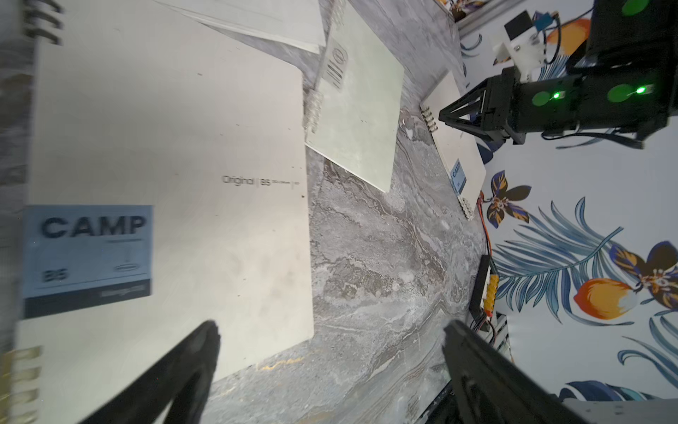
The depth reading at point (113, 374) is 5.7 in.
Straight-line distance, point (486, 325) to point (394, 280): 11.4 in.
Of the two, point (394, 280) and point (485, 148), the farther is point (485, 148).
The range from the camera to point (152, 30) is 7.0 in.
